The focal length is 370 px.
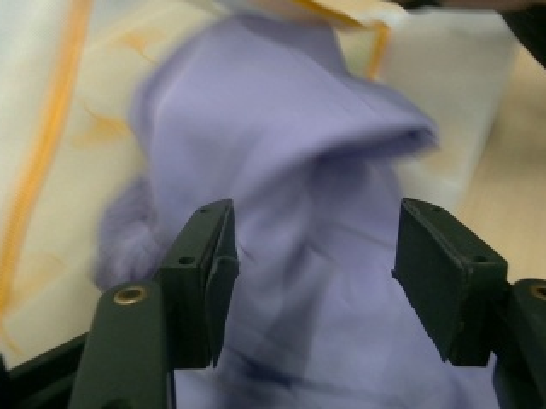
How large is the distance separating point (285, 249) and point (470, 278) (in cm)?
12.0

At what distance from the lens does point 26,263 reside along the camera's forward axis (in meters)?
0.203

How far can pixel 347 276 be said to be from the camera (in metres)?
0.189

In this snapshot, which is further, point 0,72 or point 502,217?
point 0,72

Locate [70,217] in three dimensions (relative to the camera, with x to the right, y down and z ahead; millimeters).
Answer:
(-120, 8, 222)

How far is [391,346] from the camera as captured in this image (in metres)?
0.176

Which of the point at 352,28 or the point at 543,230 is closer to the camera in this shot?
the point at 543,230

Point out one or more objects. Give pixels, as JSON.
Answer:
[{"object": "purple cloth", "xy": [304, 128]}]

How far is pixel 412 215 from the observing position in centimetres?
9.2

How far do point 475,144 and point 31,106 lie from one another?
32.9 cm

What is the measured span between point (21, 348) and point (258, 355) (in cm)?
11.2

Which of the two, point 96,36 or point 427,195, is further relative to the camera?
point 96,36

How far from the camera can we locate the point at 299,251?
7.44 inches

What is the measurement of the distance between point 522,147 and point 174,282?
285 millimetres

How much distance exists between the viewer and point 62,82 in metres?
0.298

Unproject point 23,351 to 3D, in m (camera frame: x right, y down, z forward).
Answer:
(-0.117, 0.069, 0.175)

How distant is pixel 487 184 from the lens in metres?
0.243

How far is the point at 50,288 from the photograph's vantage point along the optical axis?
0.638ft
